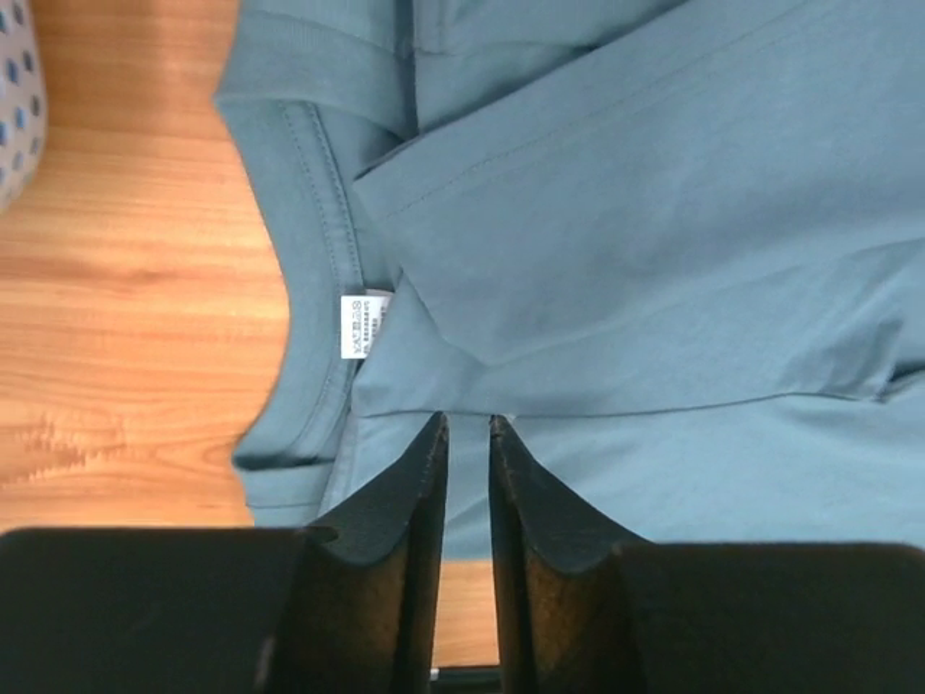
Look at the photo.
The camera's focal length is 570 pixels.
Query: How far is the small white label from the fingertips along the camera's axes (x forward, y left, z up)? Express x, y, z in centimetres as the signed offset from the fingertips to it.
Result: (6.0, 4.0, 3.5)
